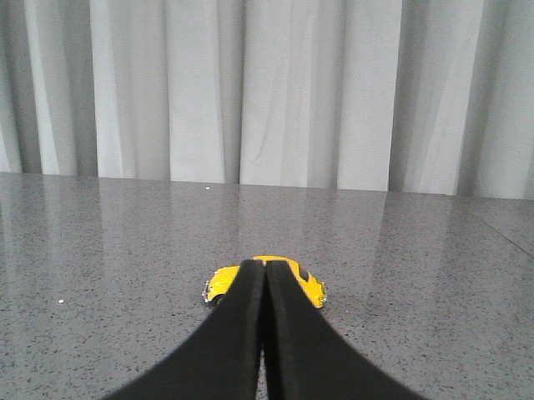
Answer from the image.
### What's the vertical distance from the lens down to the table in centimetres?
20.6

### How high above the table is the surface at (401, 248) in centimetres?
0.0

